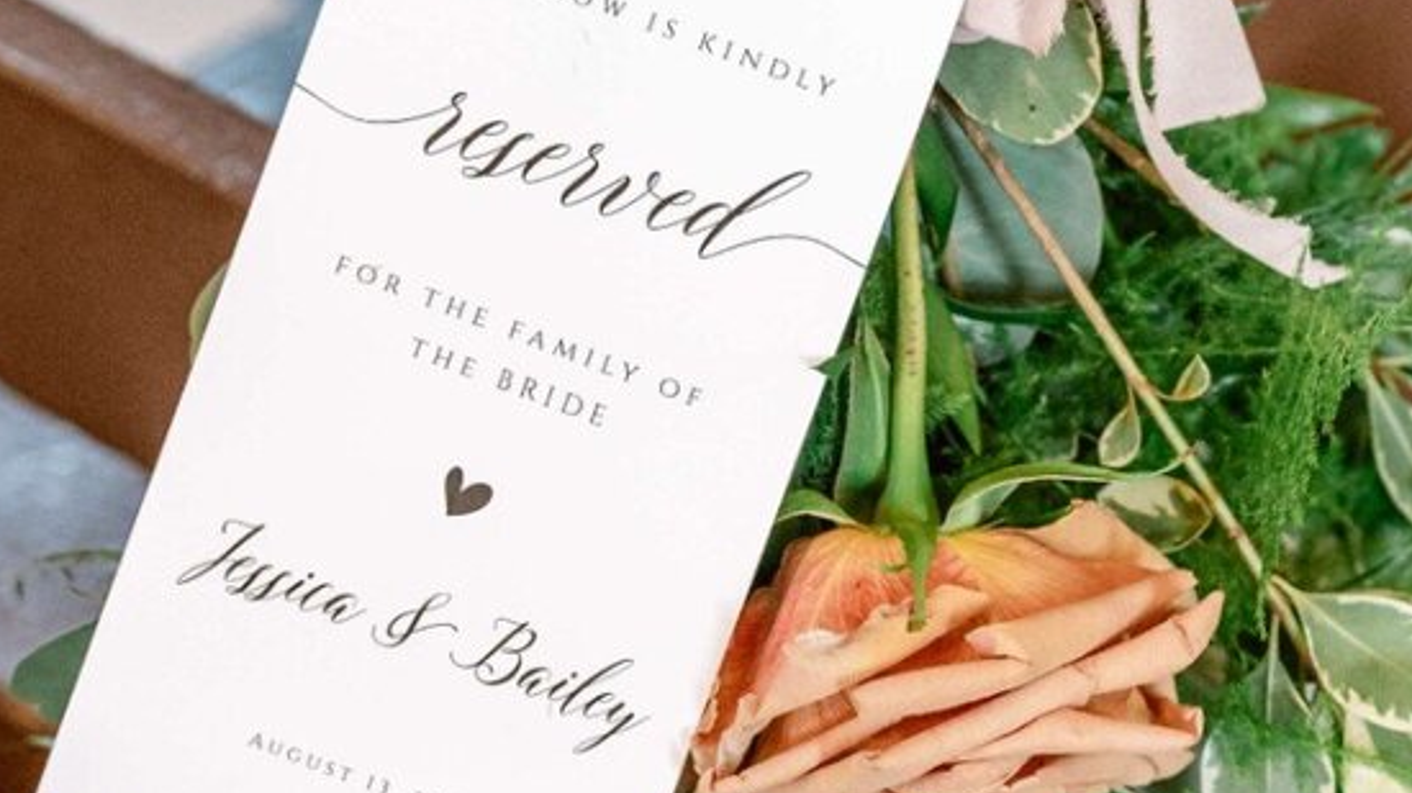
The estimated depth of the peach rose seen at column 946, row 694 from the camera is 44.6 inches.
